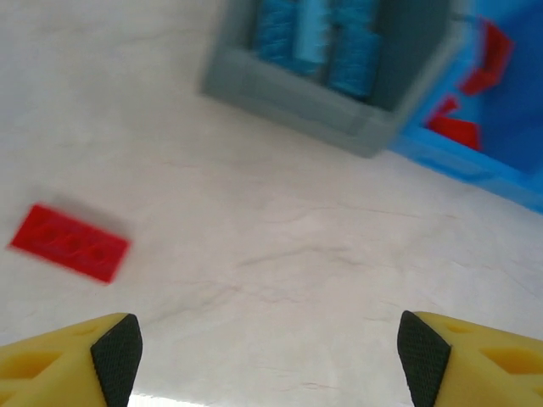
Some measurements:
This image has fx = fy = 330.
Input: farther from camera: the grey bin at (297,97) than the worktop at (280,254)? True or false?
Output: False
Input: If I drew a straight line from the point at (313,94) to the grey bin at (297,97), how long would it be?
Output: 1.2 cm
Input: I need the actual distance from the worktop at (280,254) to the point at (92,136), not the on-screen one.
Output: 17.2 cm
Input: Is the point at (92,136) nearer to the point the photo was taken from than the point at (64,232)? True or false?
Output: False
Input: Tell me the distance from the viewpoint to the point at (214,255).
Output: 26.1 cm
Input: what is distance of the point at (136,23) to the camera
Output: 26.7 cm
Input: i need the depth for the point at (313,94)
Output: 24.0 cm
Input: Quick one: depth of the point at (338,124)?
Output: 25.4 cm
